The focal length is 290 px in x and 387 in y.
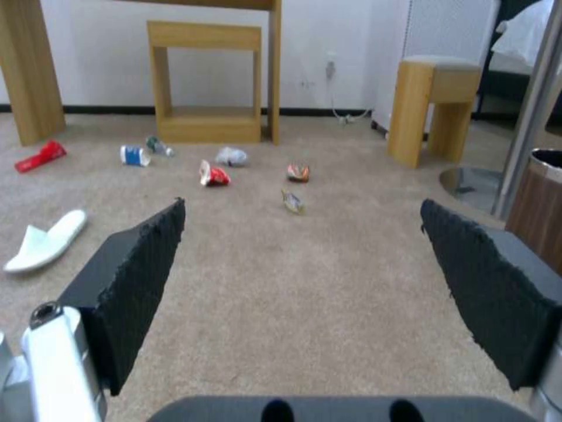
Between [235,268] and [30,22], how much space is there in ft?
5.398

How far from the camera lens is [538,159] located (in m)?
0.810

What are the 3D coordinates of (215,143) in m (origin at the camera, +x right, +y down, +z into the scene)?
(-0.381, -0.289, 1.599)

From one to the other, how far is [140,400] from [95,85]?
2026mm

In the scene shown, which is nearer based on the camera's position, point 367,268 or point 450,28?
point 367,268

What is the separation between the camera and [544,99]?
1.077 meters

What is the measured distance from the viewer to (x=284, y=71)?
2.137 m

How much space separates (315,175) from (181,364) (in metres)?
0.918

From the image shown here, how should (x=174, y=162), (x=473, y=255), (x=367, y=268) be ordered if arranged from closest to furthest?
(x=473, y=255) < (x=367, y=268) < (x=174, y=162)

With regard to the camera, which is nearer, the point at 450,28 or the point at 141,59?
the point at 450,28

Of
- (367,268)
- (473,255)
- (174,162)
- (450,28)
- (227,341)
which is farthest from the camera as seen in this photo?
(450,28)

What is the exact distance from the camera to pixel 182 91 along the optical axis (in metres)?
2.044

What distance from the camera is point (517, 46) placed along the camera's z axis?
2028 mm

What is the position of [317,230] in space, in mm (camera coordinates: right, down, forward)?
(124, 51, 955)

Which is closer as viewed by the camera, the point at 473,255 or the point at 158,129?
the point at 473,255

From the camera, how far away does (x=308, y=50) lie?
2.115 m

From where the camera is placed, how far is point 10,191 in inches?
41.53

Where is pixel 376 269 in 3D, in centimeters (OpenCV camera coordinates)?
(27.9, 13.0, 81.0)

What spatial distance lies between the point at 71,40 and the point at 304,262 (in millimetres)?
2054

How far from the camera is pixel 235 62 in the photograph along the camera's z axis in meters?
2.039

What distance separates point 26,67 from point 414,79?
1.999 meters

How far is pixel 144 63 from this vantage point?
1.960m

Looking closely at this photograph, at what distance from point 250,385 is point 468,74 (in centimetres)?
152.9
